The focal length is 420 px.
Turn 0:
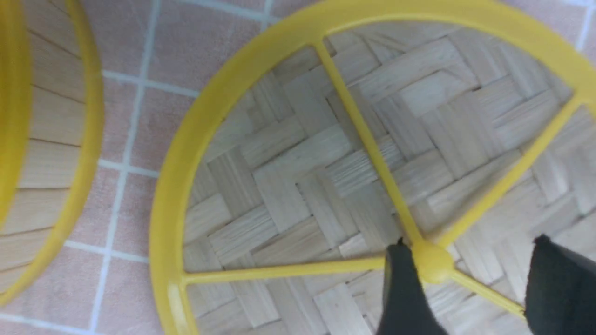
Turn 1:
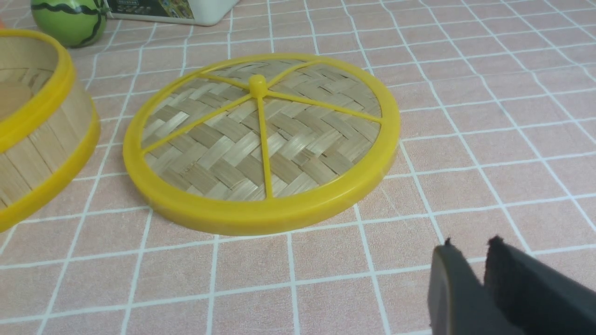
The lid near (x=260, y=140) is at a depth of 32.4 centimetres.
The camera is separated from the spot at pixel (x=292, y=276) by 26.6 centimetres.
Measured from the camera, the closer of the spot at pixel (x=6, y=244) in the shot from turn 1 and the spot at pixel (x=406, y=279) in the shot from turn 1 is the spot at pixel (x=406, y=279) in the shot from turn 1.
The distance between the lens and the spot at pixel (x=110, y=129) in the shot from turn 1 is 39.8 centimetres.
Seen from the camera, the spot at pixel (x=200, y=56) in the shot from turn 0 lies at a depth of 20.9 centimetres.
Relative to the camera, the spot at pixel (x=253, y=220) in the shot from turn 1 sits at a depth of 28.1 centimetres.
